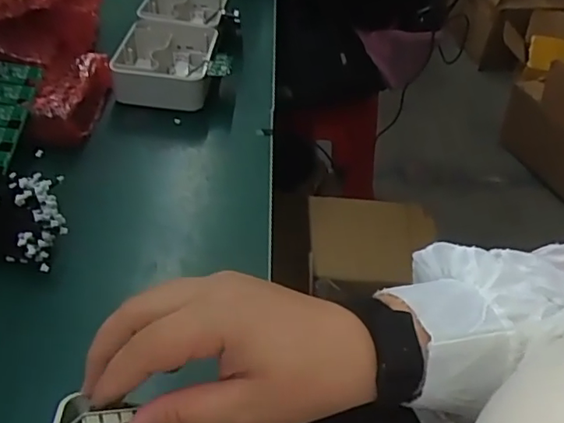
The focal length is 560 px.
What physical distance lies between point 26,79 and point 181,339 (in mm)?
373

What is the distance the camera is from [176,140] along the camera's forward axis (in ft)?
1.872

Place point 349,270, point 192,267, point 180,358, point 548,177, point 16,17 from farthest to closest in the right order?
point 548,177 > point 349,270 > point 16,17 > point 192,267 > point 180,358

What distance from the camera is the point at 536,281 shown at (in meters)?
0.319

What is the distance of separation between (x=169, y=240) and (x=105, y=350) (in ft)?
0.623

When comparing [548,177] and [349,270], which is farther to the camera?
[548,177]

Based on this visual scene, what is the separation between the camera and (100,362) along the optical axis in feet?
0.904

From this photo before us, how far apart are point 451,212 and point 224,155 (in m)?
1.271

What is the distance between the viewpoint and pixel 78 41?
581 millimetres

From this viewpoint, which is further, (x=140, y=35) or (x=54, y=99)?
(x=140, y=35)

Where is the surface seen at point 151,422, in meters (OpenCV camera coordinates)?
(-0.060, 0.098, 0.258)

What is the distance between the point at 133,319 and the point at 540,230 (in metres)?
1.600

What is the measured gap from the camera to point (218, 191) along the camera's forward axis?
50.2 centimetres

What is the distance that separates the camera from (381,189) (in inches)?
66.53

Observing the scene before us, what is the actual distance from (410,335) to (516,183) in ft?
5.163

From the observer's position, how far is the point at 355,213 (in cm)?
101.5

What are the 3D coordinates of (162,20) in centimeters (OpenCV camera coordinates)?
(-13.9, -22.3, 65.2)

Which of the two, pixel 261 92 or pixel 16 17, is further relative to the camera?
pixel 261 92

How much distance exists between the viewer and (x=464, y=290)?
1.069 feet

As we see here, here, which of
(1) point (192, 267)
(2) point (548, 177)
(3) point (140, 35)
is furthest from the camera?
(2) point (548, 177)

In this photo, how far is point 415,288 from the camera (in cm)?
33.2

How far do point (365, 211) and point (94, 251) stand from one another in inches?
25.91

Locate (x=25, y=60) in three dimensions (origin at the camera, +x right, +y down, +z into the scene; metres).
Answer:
(-0.248, -0.146, 0.541)
